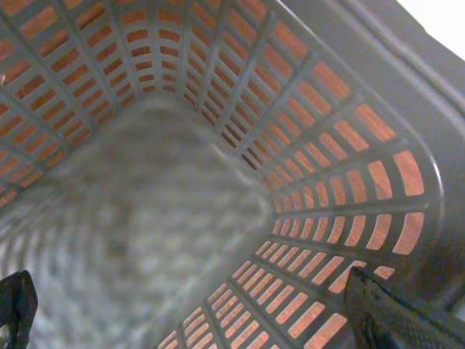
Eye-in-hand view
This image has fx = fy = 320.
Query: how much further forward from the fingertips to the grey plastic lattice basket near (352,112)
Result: about 4.5 in
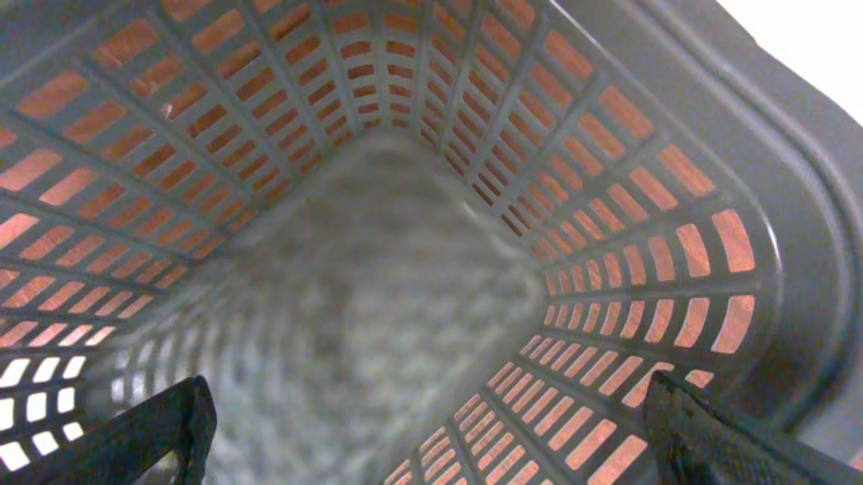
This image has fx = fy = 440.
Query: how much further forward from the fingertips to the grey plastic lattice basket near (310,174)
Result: about 11.8 in
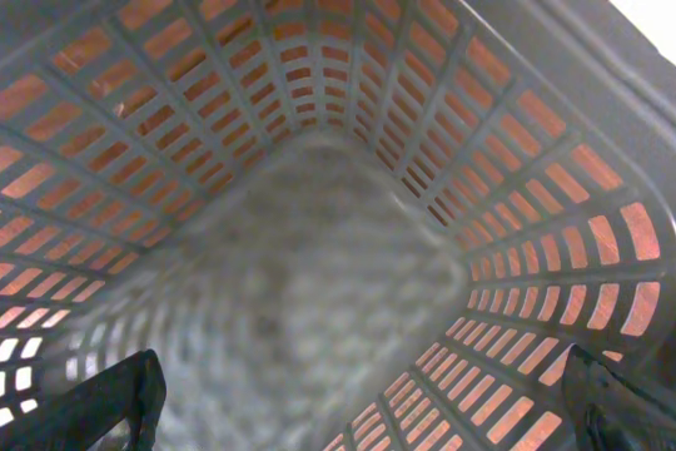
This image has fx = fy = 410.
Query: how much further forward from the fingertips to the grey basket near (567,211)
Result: about 5.1 in
